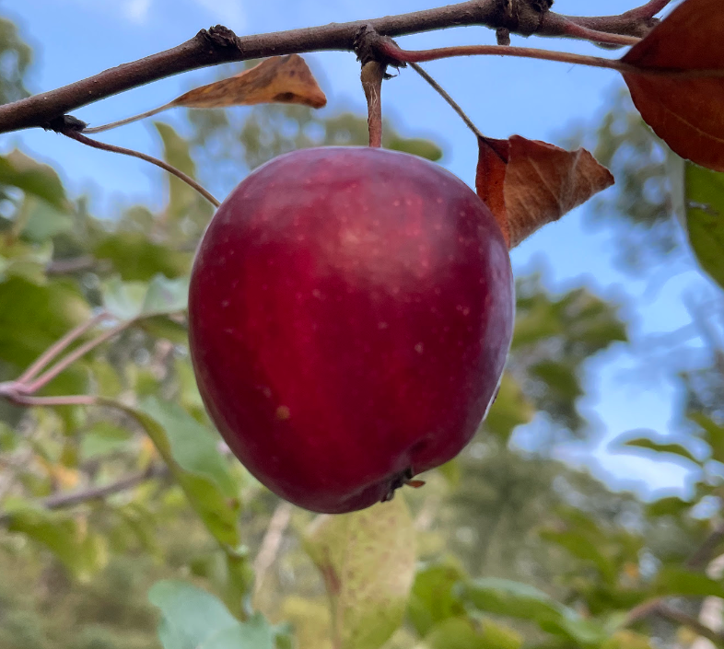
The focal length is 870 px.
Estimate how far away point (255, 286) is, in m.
0.146
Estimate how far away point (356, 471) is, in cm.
14.7
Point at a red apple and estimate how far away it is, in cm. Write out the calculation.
Pixel: (349, 321)
Opposite edges: (316, 509), (379, 150)
Size in pixels = sqrt((379 - 316)^2 + (509 - 150)^2) = 364 px
True size: about 6.1 cm
Distance from the camera = focal length * true size / size in pixels = 870 * 6.1 / 364 = 14.6 cm
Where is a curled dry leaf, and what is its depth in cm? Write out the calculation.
Pixel: (247, 89)
Opposite edges: (83, 130), (313, 76)
Size in pixels = sqrt((313 - 83)^2 + (130 - 76)^2) = 236 px
True size: about 4.8 cm
Distance from the camera = focal length * true size / size in pixels = 870 * 4.8 / 236 = 17.7 cm
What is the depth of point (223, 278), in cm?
14.9
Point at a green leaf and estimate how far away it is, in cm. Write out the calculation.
Pixel: (531, 609)
Opposite edges: (460, 585), (607, 635)
Size in pixels = sqrt((607 - 460)^2 + (635 - 585)^2) = 155 px
True size: about 4.7 cm
Distance from the camera = focal length * true size / size in pixels = 870 * 4.7 / 155 = 26.4 cm
